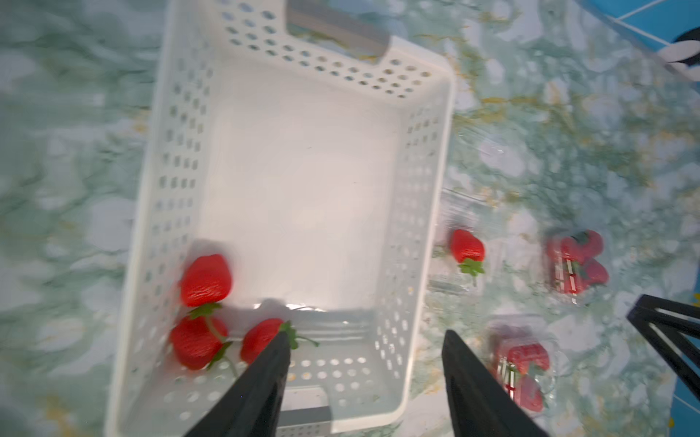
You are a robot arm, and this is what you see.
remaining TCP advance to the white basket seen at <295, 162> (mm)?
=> 191 millimeters
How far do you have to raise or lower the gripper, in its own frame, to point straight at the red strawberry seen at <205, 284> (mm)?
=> Down 73 millimeters
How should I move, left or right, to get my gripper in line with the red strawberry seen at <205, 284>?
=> Left
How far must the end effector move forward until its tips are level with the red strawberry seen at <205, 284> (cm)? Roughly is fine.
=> 11 centimeters
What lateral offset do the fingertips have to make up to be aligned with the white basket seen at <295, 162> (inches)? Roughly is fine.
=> Left 3 inches
